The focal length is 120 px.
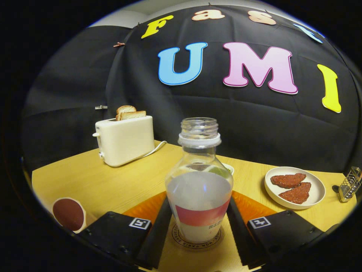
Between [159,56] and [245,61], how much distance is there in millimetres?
521

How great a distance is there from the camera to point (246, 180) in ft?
0.897

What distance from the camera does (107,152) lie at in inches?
13.94

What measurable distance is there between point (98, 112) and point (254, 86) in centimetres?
114.8

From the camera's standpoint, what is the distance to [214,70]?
48.6 cm

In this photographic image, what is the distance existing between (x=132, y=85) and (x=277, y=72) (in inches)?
34.72

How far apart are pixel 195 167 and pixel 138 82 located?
84.7 cm

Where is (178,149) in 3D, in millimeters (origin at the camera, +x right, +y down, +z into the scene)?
(-12, 68, 551)

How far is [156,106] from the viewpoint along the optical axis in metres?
0.695

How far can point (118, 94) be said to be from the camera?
2.880ft

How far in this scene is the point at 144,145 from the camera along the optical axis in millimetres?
463

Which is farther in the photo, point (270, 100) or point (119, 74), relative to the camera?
point (119, 74)

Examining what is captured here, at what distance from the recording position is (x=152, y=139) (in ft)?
1.620

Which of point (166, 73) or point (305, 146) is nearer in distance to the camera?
point (305, 146)

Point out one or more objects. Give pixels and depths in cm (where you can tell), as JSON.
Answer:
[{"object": "white plate", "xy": [314, 188]}, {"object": "pale wood-grain tabletop", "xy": [107, 185], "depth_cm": 26.6}, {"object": "smooth cream toaster", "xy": [125, 140], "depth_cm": 38.7}, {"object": "bottle", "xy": [199, 185], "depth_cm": 8.3}, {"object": "round printed coaster", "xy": [180, 239]}, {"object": "cup", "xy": [69, 213]}]

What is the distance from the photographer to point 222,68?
464 millimetres

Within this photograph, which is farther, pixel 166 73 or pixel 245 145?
pixel 166 73

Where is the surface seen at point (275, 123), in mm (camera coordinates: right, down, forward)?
(381, -66, 396)
